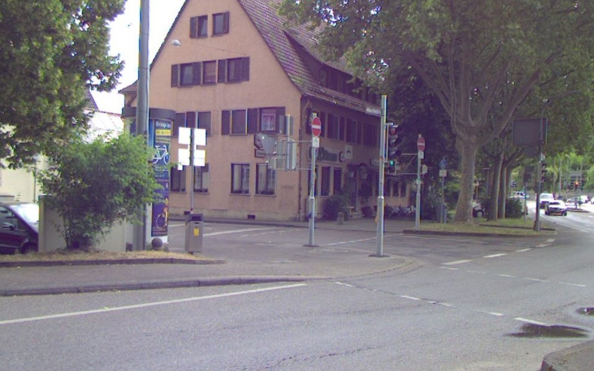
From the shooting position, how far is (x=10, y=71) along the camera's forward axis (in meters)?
9.50

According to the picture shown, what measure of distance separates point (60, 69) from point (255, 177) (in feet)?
73.0

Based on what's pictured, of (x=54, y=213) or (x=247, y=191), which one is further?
(x=247, y=191)

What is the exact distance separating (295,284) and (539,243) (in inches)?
548

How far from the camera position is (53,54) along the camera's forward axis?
1141 centimetres

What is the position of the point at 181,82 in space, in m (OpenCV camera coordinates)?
(-6.89, -5.85, 36.16)

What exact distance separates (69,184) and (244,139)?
22.0m

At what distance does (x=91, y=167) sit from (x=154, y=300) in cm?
423

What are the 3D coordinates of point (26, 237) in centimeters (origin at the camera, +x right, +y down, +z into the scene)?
(-687, 126, 1502)

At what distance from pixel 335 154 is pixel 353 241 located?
1669cm

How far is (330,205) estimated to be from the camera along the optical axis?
35.1 m

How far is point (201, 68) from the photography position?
35.6 metres

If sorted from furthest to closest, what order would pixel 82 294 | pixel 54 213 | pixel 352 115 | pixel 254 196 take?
1. pixel 352 115
2. pixel 254 196
3. pixel 54 213
4. pixel 82 294

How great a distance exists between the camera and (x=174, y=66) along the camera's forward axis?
36.2 metres

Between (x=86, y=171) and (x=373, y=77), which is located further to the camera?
(x=373, y=77)

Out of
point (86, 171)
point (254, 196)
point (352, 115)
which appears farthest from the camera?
point (352, 115)

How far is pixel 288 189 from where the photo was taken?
32.8 meters

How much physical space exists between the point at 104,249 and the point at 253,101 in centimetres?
2277

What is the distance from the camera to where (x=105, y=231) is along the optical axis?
1381cm

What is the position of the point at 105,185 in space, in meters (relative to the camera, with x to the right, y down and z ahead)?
(-3.96, 0.00, 12.40)

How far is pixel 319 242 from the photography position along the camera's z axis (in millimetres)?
18973

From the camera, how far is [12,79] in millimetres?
10210
